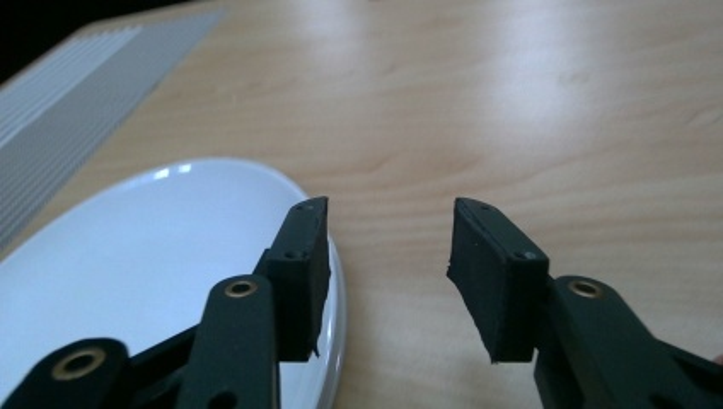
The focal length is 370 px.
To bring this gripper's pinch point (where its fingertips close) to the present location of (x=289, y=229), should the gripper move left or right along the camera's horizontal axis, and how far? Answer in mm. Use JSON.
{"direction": "left", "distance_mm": 26}

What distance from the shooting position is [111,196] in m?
0.218

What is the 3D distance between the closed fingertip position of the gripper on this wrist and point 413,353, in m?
0.061

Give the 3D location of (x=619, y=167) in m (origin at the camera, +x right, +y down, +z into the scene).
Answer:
(0.120, -0.017, 0.171)

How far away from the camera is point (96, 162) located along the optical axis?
0.307 m

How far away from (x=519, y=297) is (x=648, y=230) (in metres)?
0.113

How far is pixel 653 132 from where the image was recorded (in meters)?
0.178

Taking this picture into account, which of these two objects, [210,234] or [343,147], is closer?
[210,234]

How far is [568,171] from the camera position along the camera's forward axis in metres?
0.177

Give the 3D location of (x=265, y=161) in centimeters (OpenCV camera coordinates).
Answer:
(-6.4, -2.9, 24.6)

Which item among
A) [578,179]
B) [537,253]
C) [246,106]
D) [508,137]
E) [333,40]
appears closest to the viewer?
[537,253]

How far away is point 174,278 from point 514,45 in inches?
10.25

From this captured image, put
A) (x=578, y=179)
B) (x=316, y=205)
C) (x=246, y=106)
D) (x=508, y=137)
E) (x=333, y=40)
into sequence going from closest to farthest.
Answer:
(x=316, y=205), (x=578, y=179), (x=508, y=137), (x=246, y=106), (x=333, y=40)

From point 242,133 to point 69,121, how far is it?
0.238 meters

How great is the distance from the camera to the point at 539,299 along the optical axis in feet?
0.241

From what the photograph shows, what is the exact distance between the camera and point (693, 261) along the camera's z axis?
137 mm

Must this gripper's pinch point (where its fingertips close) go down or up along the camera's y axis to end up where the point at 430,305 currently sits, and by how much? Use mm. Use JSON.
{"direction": "down", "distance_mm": 36}

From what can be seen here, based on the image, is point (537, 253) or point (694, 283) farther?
point (694, 283)

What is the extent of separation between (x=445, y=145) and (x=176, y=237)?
0.160 meters

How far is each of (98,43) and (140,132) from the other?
33.7 centimetres

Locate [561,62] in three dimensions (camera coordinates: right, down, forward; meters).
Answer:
(0.126, -0.089, 0.231)

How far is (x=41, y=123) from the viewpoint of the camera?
1.286 feet

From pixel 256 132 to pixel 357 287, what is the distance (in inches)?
6.16

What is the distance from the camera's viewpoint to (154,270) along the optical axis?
19.8cm

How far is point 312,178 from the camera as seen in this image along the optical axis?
0.223m

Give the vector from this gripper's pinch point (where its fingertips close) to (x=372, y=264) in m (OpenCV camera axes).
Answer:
(-0.003, 0.022, 0.061)

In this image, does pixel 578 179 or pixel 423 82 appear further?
pixel 423 82
